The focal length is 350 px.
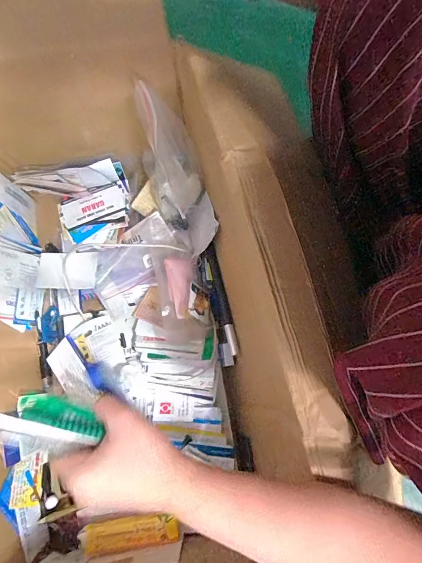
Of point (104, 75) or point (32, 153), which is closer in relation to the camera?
point (104, 75)

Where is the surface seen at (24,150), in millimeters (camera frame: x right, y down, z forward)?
(-237, -167, 447)

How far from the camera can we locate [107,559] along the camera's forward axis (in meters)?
0.394

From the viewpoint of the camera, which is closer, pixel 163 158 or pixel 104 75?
pixel 104 75

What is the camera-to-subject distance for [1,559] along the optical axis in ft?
1.219

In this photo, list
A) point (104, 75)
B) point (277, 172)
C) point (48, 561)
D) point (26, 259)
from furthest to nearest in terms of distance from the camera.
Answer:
1. point (26, 259)
2. point (48, 561)
3. point (104, 75)
4. point (277, 172)

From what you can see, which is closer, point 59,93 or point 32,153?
point 59,93

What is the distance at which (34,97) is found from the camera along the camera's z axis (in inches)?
14.65

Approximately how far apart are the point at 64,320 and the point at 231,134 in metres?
0.350

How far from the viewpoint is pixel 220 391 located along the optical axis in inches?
17.80

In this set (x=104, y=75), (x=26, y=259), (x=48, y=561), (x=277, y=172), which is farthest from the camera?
(x=26, y=259)

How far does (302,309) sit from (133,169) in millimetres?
367

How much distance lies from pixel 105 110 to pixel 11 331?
0.302 meters

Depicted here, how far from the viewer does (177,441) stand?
0.440 metres

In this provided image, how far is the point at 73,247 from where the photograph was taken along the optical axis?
0.511 m

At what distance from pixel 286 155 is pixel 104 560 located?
18.50 inches

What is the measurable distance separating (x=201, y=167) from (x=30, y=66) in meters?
0.207

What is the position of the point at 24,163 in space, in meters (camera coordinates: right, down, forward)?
(-0.248, -0.157, 0.468)

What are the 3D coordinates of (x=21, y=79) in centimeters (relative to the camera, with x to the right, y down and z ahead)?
(-18.7, -19.9, 34.7)

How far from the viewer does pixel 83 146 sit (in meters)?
0.464

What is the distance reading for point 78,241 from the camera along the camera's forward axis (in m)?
0.507

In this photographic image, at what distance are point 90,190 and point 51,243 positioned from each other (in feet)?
0.330

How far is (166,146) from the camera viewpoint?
42.8cm
